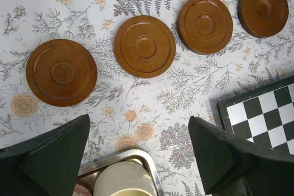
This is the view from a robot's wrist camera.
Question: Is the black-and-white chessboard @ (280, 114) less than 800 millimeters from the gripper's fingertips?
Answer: yes

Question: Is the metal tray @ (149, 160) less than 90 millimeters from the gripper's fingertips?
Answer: no

